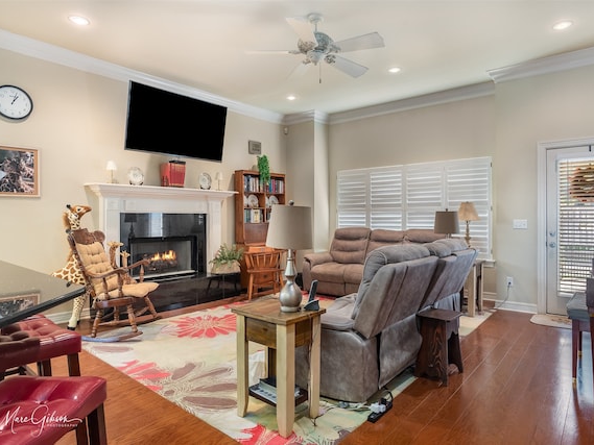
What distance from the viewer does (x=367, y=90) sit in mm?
5489

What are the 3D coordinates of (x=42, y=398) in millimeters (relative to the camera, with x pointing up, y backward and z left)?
(-590, -1316, 851)

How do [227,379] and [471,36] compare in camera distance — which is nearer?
[227,379]

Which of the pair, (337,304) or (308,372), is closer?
(308,372)

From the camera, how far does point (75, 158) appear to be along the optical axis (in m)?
4.47

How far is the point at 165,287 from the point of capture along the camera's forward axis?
490cm

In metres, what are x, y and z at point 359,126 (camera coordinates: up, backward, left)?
(1.65, -6.56, -1.08)

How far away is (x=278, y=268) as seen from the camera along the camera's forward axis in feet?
19.4

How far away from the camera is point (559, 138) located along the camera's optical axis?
435 cm

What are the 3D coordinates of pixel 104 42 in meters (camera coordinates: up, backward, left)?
(1.86, -4.03, 1.98)

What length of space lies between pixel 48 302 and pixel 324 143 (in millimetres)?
5972

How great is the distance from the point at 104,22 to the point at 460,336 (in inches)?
179

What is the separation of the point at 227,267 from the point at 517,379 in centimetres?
393

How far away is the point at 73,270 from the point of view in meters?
4.00

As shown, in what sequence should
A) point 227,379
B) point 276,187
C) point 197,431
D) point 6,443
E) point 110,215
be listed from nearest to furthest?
point 6,443 < point 197,431 < point 227,379 < point 110,215 < point 276,187

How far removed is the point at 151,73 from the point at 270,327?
13.4 feet

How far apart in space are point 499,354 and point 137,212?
169 inches

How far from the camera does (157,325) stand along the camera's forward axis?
4.27 m

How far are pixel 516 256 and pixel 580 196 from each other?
0.99 meters

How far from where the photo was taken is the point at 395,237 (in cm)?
559

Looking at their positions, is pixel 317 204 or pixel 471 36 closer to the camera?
pixel 471 36

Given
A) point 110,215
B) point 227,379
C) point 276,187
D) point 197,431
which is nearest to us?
point 197,431

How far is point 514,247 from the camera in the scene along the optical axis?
4714 mm
